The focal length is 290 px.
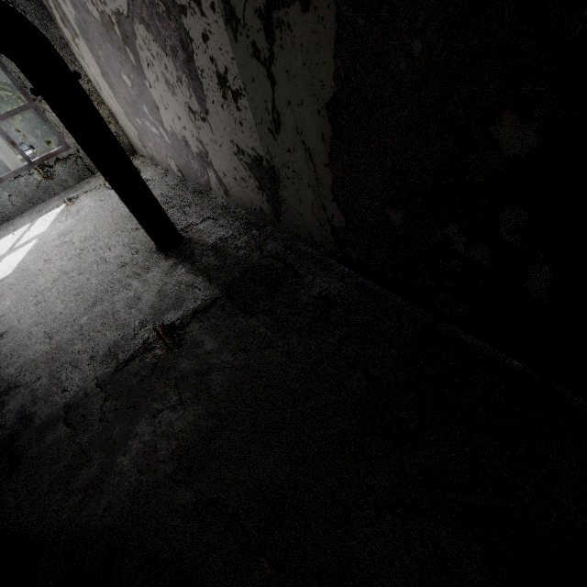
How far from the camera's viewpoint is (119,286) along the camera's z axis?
6.22 m

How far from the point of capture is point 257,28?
10.6 feet

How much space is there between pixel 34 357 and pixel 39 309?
1389 mm

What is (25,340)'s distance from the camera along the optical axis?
5.81 metres

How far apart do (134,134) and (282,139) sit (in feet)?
27.4

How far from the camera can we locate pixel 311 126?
3557mm

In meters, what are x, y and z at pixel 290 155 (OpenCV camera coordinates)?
(-0.05, -2.00, 4.24)

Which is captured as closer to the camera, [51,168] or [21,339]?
[21,339]

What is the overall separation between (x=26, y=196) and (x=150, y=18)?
28.0 feet

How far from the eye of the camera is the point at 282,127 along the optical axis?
397cm

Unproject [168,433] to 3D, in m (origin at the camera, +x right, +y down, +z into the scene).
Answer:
(-1.69, 1.89, 3.96)

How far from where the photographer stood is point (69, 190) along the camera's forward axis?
10352mm

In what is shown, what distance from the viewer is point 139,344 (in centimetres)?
507

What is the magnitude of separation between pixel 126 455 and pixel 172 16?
6.12 m

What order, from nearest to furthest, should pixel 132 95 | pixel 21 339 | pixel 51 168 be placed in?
pixel 21 339, pixel 132 95, pixel 51 168

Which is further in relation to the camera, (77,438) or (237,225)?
(237,225)

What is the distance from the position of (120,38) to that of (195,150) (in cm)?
237

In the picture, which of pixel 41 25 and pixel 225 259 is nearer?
pixel 225 259

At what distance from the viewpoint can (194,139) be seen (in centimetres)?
642

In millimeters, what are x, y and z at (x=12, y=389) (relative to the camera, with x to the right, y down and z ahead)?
(-4864, 1658, 5078)

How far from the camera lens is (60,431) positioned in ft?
14.3

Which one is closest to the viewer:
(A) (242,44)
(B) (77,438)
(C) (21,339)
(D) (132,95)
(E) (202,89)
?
(A) (242,44)

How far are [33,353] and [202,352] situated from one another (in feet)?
11.7
